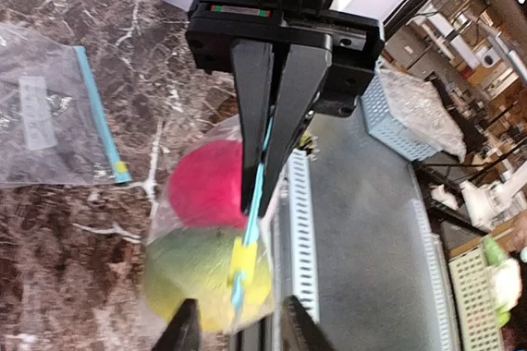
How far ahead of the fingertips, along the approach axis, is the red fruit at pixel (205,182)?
roughly 107 mm
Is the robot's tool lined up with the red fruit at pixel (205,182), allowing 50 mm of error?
yes
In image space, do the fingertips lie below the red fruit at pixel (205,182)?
yes
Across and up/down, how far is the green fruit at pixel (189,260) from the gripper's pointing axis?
left by 24 mm, down by 23 mm
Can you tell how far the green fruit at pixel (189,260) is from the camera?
roughly 144 mm
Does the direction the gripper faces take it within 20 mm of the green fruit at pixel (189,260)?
no
